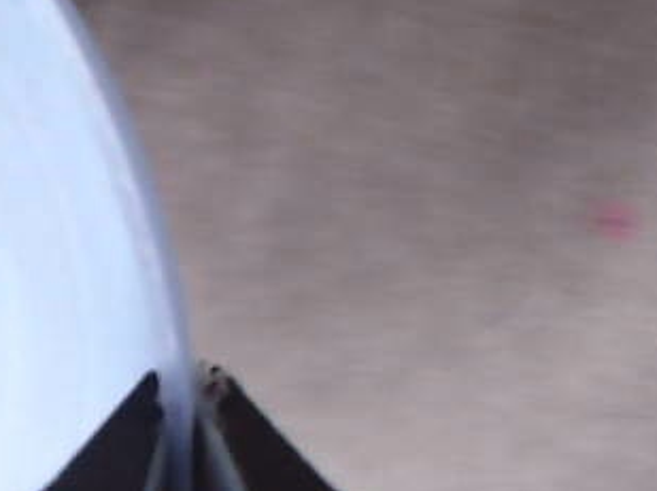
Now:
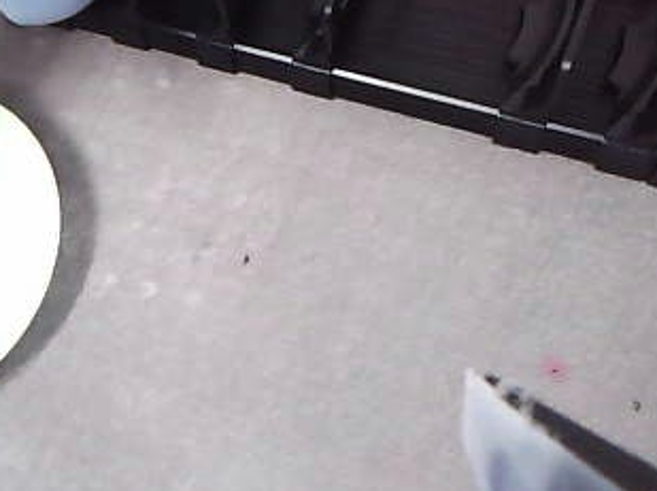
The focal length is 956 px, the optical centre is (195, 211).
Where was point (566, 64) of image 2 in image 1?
out of view
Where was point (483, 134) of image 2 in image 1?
out of view
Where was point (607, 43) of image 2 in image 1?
out of view
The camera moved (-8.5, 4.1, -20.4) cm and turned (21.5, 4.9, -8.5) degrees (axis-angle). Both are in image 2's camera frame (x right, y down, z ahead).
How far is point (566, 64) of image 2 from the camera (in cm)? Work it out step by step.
Match in image 1: out of view, so can't triangulate
Depth ≈ 45.0 cm
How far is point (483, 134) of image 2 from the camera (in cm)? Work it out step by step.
Match in image 1: out of view, so can't triangulate
Depth ≈ 49.8 cm
